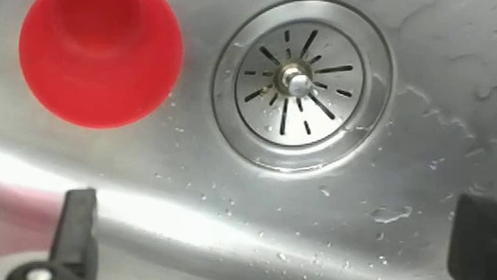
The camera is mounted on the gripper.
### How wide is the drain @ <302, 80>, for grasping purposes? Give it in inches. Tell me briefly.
4.3 inches or so.

